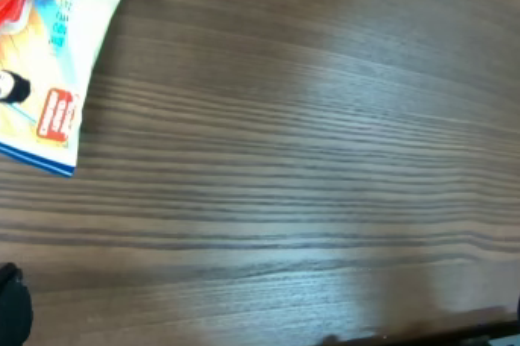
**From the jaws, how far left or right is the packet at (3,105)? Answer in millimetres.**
137 millimetres left.

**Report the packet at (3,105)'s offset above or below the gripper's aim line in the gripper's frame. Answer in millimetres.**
34 millimetres down.

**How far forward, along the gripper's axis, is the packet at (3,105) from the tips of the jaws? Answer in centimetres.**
~16 centimetres.

